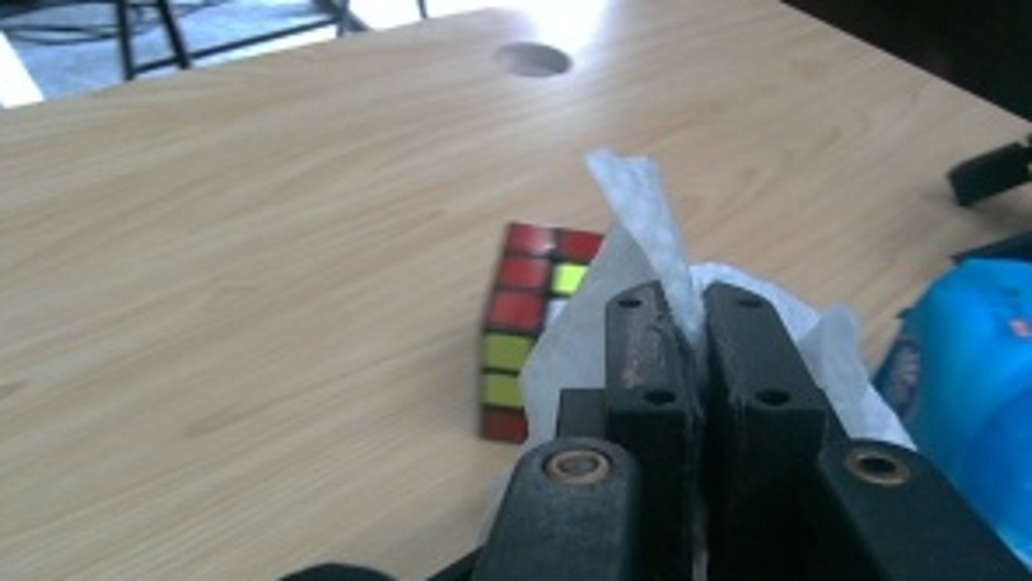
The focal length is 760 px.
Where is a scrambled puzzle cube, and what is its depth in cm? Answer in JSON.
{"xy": [547, 257], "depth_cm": 26.0}
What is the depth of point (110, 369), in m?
0.273
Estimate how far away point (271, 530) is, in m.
0.237
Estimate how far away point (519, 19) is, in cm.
53.4
